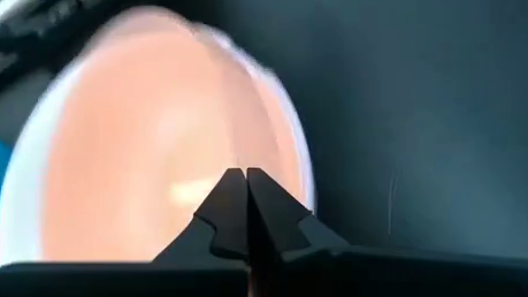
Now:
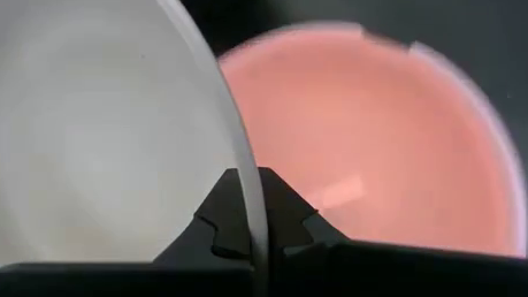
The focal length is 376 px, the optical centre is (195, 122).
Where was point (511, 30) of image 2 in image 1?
[388, 64]
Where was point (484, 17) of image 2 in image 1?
[371, 46]
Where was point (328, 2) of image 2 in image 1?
out of view
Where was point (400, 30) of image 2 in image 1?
[298, 42]
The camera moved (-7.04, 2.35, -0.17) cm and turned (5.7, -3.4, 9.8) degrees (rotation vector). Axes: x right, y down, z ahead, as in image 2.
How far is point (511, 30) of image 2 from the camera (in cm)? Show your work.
Match in image 1: (388, 64)
Lens distortion: small
Without the rotation = (388, 64) rotated by (-5.7, 3.4, -9.8) degrees = (404, 66)
Parallax in x = 404 - 511 = -107 px
Pixels from centre = 404 - 195 = 209 px
Depth = (focal length * move right - pixels from centre * move ahead) / parallax = (376 * (-7.04) - 209 * (-0.17)) / (-107) = (-2647.04 - (-35.53)) / (-107) = -2611.51 / (-107) = 24.4 cm
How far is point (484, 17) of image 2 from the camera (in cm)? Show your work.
Match in image 1: (371, 46)
Lens distortion: small
Without the rotation = (371, 46) rotated by (-5.7, 3.4, -9.8) degrees = (383, 52)
Parallax in x = 383 - 484 = -101 px
Pixels from centre = 383 - 195 = 188 px
Depth = (focal length * move right - pixels from centre * move ahead) / parallax = (376 * (-7.04) - 188 * (-0.17)) / (-101) = (-2647.04 - (-31.96)) / (-101) = -2615.08 / (-101) = 25.9 cm
